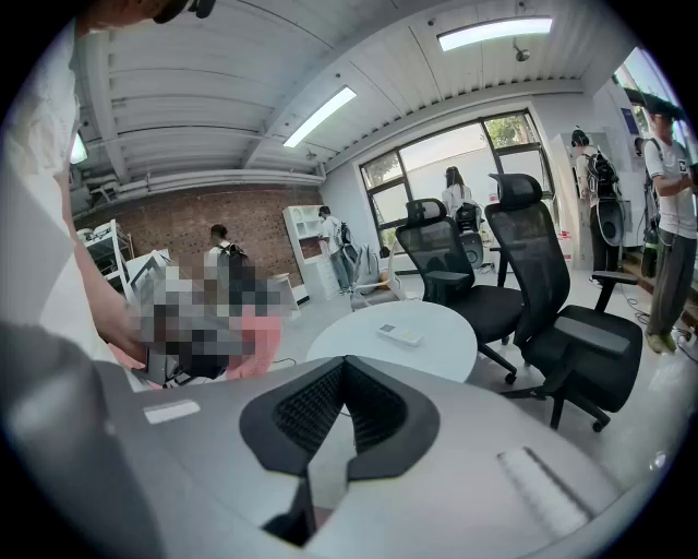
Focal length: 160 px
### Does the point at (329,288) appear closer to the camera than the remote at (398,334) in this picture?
nope

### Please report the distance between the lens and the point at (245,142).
I'd say 1911 millimeters.

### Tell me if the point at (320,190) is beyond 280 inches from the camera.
nope

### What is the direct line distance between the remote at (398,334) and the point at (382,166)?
Around 3842 millimeters.

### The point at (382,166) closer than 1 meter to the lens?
nope

